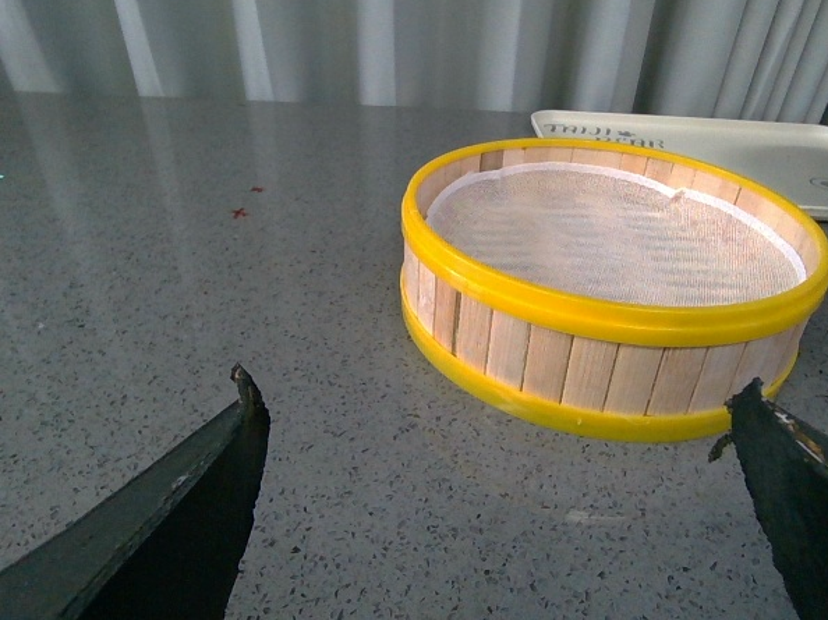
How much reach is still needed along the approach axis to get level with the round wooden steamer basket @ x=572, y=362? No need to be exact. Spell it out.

Ten centimetres.

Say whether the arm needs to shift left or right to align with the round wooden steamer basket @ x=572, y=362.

Right.

